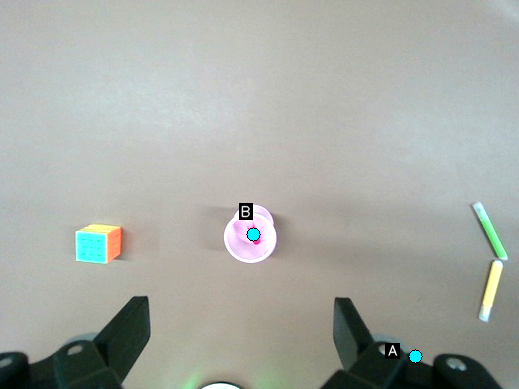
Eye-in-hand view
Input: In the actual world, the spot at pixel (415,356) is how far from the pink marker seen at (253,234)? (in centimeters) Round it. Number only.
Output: 46
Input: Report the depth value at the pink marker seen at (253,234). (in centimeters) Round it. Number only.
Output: 59
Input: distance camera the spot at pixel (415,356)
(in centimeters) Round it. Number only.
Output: 68
